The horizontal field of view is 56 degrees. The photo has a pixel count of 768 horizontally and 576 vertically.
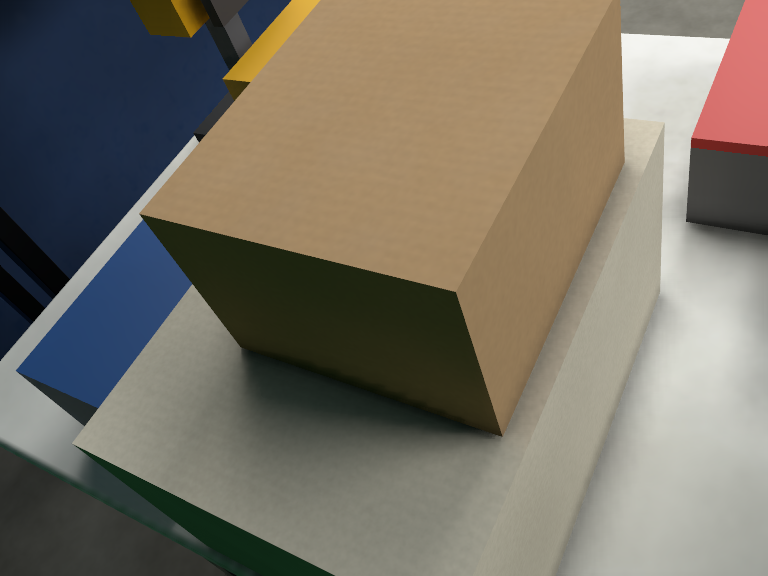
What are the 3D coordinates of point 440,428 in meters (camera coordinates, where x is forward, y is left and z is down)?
(0.562, -0.044, 0.109)

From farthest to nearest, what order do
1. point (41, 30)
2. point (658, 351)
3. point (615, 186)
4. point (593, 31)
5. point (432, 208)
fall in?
point (41, 30) → point (658, 351) → point (615, 186) → point (593, 31) → point (432, 208)

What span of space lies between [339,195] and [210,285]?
0.156 meters

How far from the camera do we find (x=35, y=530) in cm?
189.5

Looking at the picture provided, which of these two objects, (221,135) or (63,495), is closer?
(221,135)

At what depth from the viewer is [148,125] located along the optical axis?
2.584 metres

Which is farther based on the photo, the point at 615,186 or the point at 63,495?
the point at 63,495

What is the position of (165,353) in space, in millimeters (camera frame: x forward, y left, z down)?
(689, 207, 62)

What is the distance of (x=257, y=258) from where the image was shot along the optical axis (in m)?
0.498

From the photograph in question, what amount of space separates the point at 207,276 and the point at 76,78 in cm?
203.5

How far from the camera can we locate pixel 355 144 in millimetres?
515

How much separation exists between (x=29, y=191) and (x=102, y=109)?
1.219 ft

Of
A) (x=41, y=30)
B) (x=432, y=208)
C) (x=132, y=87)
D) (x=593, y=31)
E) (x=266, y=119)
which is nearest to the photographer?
(x=432, y=208)

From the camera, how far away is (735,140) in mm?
825

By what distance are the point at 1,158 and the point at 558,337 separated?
2.064m

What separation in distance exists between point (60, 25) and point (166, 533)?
1.874 metres

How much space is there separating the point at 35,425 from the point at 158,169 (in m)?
1.770

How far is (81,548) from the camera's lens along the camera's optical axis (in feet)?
5.984

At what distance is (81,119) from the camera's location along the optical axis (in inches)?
92.53

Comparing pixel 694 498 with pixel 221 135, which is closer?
pixel 221 135

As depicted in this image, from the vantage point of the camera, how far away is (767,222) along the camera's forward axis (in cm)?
89.2

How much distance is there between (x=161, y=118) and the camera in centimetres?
262.7

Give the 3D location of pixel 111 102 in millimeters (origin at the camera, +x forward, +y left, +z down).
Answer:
(2432, 913, -621)
